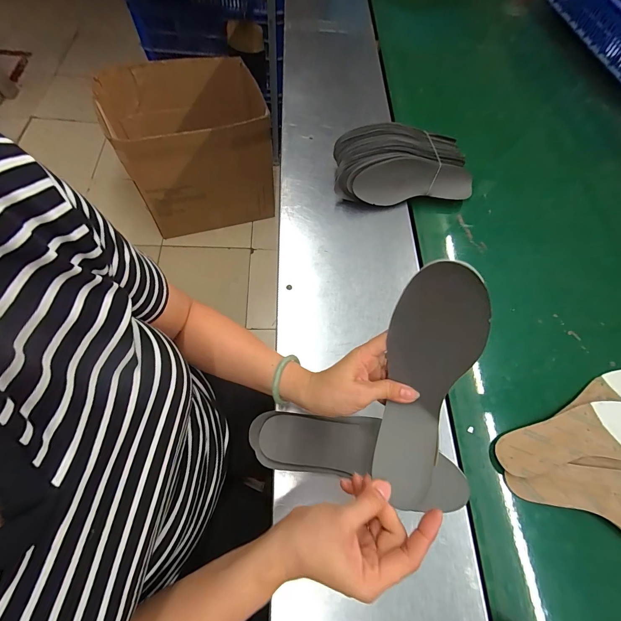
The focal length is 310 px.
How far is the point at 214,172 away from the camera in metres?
1.19

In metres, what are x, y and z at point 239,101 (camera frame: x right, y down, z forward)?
(-0.282, -0.833, 1.224)

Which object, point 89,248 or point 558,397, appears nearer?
point 89,248

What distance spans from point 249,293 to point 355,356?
3.508 feet

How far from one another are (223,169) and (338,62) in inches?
24.16

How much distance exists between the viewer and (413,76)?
1.03 m

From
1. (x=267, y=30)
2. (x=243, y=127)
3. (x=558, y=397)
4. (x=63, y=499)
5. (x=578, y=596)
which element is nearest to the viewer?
(x=63, y=499)

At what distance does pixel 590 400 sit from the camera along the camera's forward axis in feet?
1.55

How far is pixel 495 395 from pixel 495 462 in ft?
0.31

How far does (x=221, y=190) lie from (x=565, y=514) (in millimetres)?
1377

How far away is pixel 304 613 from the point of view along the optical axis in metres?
0.34

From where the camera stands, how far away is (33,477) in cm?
16.6

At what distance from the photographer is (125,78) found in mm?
1155

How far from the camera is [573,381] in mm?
491

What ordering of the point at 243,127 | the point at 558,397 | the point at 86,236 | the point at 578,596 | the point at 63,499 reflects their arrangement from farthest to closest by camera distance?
the point at 243,127, the point at 558,397, the point at 578,596, the point at 86,236, the point at 63,499

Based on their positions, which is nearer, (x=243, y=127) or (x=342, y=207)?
(x=342, y=207)

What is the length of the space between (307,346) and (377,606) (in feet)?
1.04

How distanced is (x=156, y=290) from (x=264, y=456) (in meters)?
0.24

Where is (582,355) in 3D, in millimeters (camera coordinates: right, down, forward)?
(455, 76, 515)

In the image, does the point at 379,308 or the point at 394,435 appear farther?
the point at 379,308

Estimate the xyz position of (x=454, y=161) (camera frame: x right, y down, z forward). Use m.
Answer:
(0.283, -0.294, 0.605)

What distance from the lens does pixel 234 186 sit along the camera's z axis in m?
1.30

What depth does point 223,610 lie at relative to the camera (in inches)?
9.84
